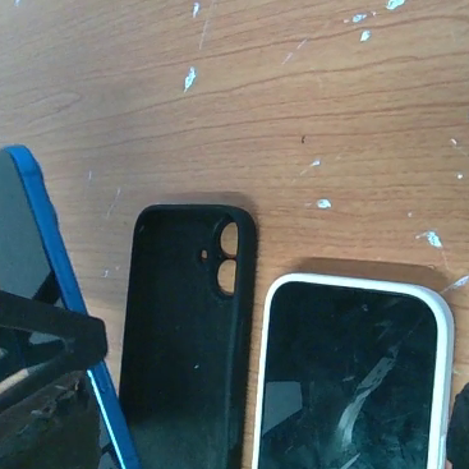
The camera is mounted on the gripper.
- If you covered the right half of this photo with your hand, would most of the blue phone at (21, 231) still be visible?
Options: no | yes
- yes
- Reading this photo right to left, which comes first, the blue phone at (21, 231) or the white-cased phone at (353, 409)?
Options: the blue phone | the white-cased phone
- the white-cased phone
